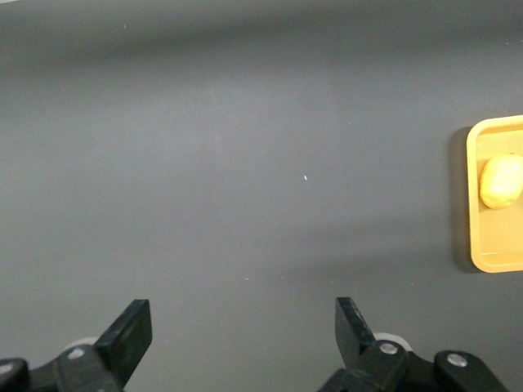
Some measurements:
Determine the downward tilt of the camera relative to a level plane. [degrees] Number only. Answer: 83
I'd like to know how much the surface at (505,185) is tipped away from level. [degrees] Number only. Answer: 9
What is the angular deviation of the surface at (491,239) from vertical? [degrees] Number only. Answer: 88
